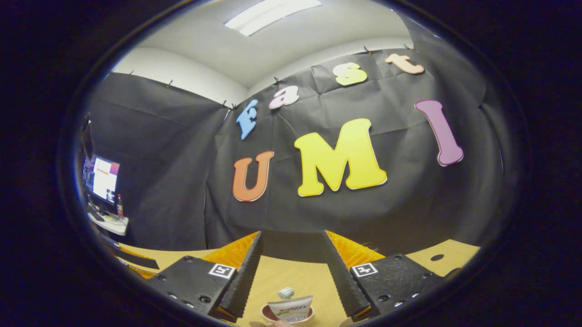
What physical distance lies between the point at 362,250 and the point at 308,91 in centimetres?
96.4

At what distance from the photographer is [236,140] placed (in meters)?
1.092

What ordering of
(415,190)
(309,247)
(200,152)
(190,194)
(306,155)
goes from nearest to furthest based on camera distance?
(415,190) < (309,247) < (306,155) < (190,194) < (200,152)

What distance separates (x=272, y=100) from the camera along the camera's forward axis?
38.86 inches

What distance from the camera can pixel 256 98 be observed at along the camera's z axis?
113.4 cm

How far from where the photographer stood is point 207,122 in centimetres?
120.5

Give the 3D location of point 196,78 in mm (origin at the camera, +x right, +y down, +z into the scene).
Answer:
(-1230, -1316, 1214)

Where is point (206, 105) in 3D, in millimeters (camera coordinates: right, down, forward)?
(-891, -742, 1203)

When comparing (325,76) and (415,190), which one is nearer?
(415,190)

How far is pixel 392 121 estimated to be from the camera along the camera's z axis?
46.8cm

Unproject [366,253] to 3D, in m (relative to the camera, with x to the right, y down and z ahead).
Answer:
(0.060, 0.077, 0.086)

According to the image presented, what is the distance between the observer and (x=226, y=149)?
1118 mm

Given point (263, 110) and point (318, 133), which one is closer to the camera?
point (318, 133)

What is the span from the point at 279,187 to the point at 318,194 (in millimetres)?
205

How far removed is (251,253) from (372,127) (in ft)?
2.036

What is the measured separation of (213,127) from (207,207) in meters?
0.864

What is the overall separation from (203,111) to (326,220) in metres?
1.497

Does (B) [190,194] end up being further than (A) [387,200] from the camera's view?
Yes

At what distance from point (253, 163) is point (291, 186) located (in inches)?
12.97

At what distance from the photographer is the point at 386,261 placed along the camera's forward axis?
0.061m

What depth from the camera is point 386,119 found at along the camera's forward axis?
1.603 feet

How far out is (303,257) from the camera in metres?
0.492

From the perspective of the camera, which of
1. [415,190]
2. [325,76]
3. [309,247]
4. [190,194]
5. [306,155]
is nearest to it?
[415,190]
